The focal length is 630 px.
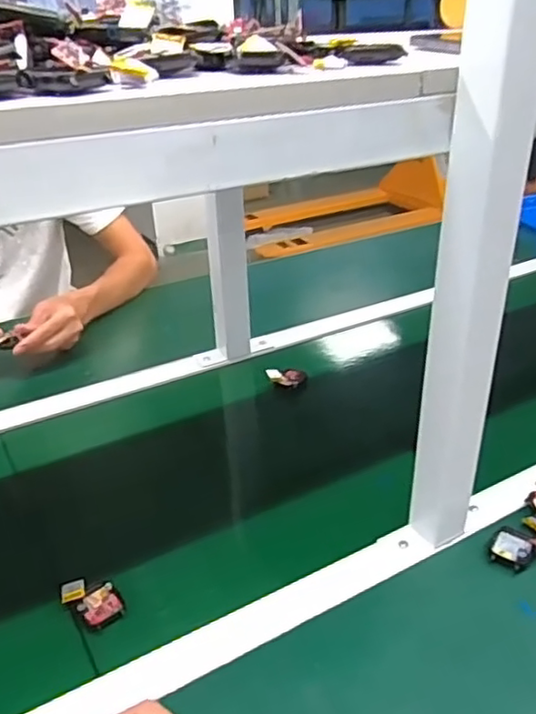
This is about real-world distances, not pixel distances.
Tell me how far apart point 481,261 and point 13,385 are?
2.301 feet

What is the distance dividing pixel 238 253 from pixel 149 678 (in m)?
0.54

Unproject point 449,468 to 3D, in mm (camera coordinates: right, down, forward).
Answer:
(160, 99, 554)

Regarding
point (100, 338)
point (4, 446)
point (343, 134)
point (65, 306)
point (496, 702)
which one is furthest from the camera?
point (100, 338)

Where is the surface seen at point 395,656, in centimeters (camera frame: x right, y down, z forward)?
(10.0, 23.6, 49.0)

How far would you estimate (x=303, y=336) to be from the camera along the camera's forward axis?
3.003ft

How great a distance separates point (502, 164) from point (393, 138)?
0.244ft

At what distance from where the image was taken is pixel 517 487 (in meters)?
0.63

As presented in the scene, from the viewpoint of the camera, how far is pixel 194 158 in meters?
0.36

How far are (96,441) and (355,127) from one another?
52.6 centimetres

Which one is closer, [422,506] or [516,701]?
[516,701]

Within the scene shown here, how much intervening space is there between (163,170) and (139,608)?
15.19 inches

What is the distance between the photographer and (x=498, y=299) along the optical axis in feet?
1.57

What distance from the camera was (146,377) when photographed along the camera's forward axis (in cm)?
89.1

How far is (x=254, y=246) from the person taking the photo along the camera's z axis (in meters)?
2.95

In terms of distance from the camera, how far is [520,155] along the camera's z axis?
1.403 feet

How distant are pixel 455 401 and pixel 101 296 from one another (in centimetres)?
67.8

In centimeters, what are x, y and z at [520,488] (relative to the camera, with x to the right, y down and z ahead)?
(25.6, 13.4, 63.2)

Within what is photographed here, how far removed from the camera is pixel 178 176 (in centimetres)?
36.6

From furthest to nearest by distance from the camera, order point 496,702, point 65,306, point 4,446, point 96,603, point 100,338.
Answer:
1. point 100,338
2. point 65,306
3. point 4,446
4. point 96,603
5. point 496,702

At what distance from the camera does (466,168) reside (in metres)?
0.44

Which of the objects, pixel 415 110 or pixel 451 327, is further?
pixel 451 327

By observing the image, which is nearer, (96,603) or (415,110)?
(415,110)
